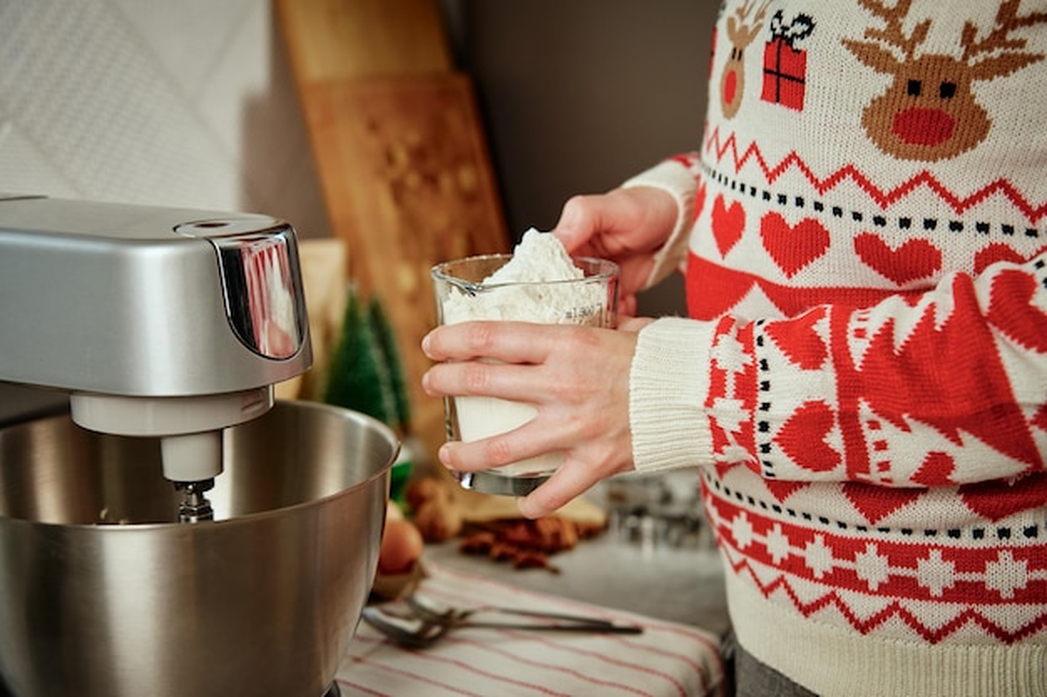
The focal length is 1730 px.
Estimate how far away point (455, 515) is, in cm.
129.4
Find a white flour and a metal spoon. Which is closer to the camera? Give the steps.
White flour: pixel (524, 301), depth ≈ 86.5 cm
Metal spoon: pixel (439, 624), depth ≈ 108.7 cm
Compare the depths: 86.5 < 108.7
Answer: white flour
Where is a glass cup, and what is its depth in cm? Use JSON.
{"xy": [515, 306], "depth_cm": 86.6}
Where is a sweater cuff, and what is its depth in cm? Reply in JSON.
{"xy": [671, 395], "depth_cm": 84.6}
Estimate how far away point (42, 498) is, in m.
0.973
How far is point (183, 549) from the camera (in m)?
0.807
